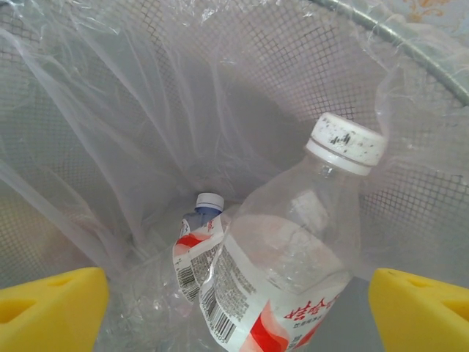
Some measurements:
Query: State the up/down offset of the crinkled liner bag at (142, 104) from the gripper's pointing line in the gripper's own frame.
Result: Up: 3.2 centimeters
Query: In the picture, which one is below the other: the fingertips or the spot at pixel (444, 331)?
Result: The spot at pixel (444, 331)
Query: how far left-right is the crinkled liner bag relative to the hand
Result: Left: 6.1 centimeters
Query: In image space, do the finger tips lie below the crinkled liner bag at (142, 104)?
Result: Yes
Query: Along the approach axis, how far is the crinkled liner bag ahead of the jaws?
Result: 11.5 centimeters
